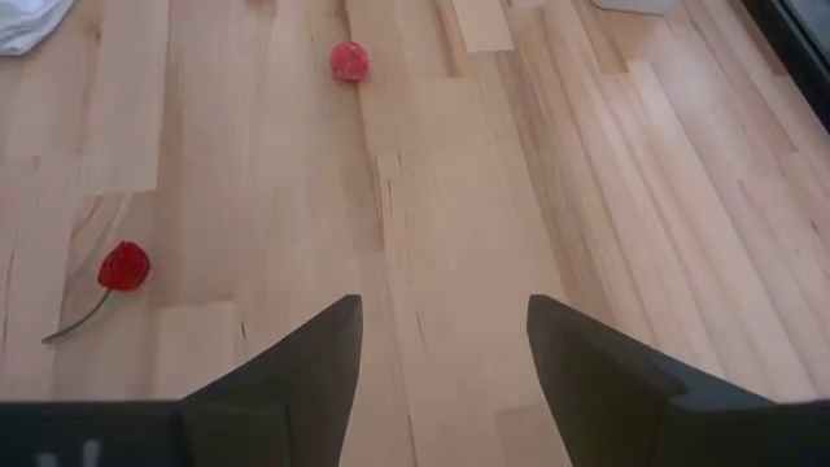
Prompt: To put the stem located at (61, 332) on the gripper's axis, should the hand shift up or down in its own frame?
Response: down

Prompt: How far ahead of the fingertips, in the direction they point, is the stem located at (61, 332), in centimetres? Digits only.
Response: 10.1

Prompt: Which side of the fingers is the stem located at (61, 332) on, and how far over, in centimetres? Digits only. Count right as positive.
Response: -20.5

